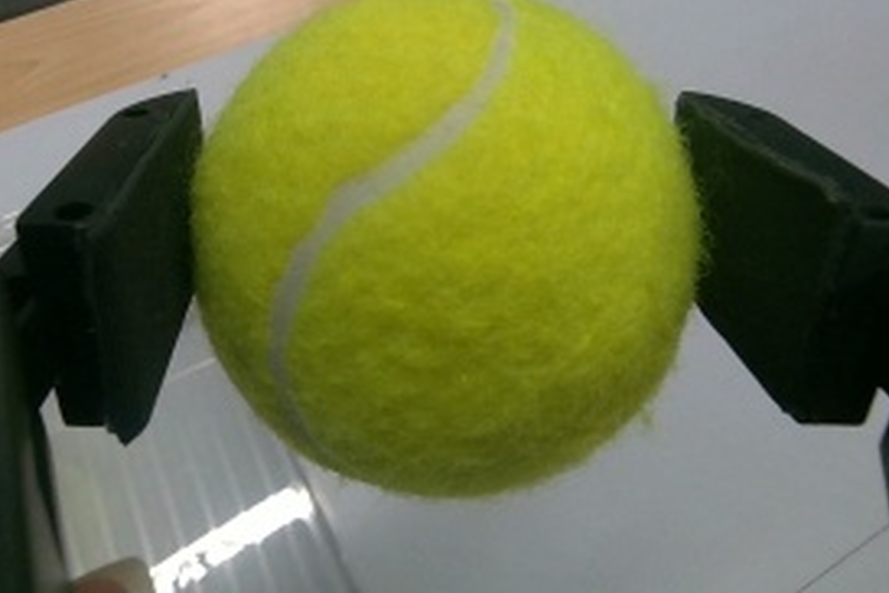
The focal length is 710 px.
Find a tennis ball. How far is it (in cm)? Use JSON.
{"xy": [444, 206], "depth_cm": 7.6}
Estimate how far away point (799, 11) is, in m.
0.356
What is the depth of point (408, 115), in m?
0.080
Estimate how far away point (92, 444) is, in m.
0.239
